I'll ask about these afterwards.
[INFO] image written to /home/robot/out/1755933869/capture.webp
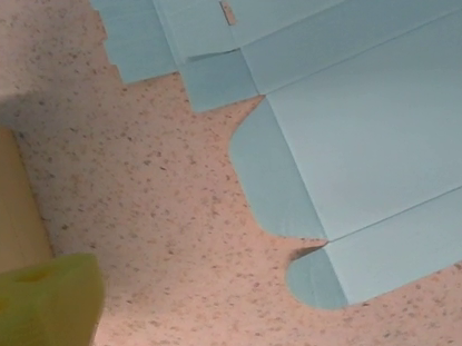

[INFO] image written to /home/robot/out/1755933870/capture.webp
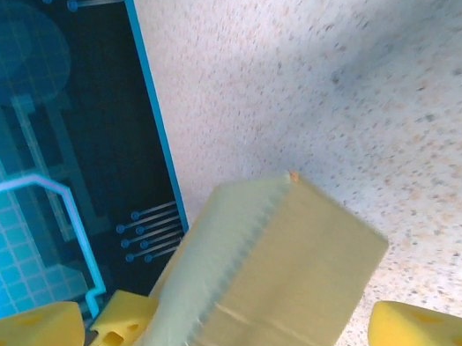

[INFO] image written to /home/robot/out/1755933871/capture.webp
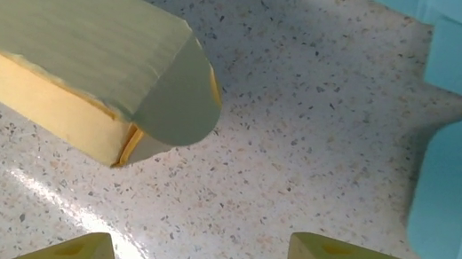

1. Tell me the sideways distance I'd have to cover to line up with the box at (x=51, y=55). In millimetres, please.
41 millimetres left
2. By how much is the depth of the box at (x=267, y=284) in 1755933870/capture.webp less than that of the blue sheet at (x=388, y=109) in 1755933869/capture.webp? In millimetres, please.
181 millimetres
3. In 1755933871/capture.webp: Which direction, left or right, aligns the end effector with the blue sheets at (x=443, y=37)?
right
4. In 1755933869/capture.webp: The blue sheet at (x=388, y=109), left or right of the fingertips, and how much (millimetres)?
68 millimetres right
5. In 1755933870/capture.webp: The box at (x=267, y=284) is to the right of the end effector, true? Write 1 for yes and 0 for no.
1
